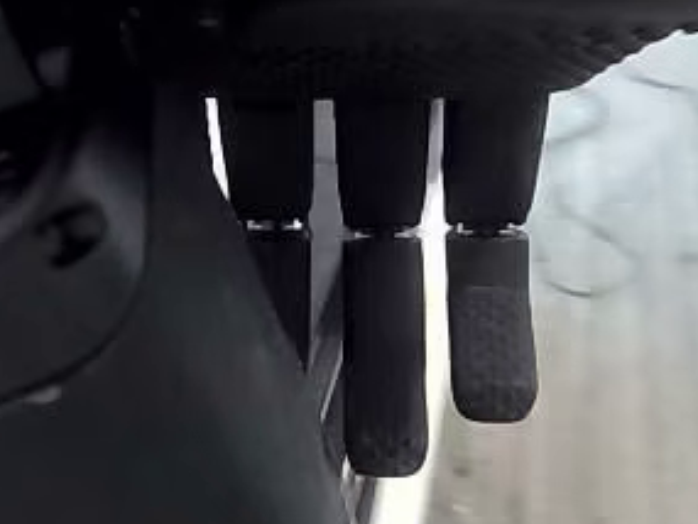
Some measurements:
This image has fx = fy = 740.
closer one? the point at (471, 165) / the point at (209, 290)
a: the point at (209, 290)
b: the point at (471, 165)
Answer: a: the point at (209, 290)
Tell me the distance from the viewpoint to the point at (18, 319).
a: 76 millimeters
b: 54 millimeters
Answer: b: 54 millimeters
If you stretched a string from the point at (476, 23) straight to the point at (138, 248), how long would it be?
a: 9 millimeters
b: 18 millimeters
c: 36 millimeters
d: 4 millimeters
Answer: c: 36 millimeters
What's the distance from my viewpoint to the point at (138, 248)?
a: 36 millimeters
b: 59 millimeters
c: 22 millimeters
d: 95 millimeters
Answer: b: 59 millimeters
